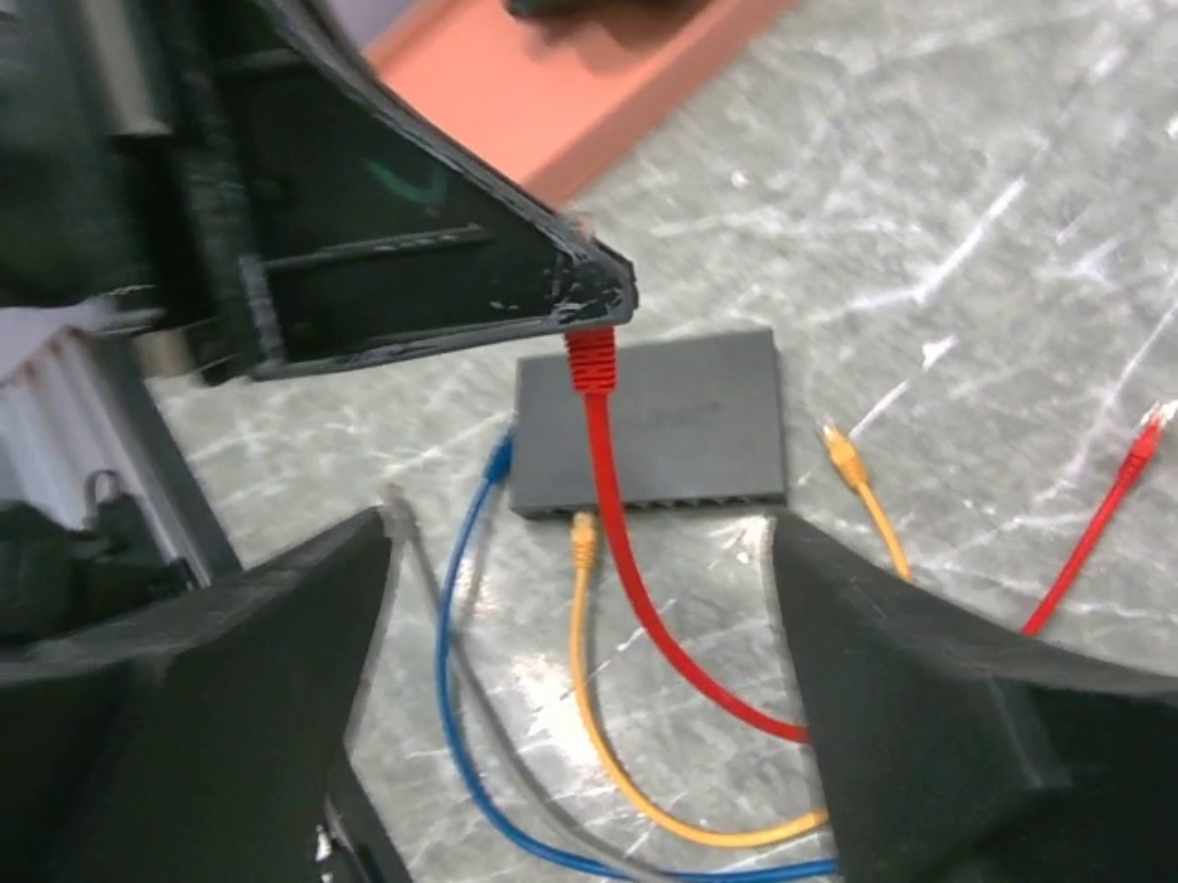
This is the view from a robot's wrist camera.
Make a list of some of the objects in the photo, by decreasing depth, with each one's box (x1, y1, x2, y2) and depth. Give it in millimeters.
1. orange plastic tray: [368, 0, 791, 206]; 545 mm
2. yellow ethernet cable: [569, 513, 828, 850]; 419 mm
3. yellow ethernet cable: [821, 421, 911, 581]; 396 mm

